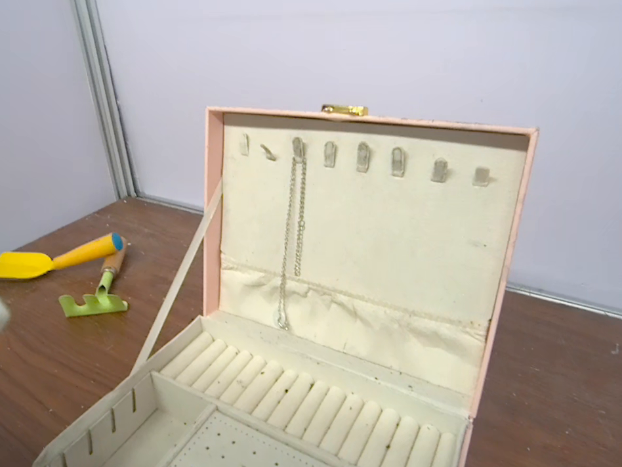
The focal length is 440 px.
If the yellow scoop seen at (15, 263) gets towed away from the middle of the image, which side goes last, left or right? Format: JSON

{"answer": "right"}

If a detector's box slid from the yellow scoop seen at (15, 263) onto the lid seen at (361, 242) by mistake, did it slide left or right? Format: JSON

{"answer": "right"}

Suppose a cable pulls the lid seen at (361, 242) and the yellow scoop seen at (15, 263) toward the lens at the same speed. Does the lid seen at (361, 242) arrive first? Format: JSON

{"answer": "yes"}

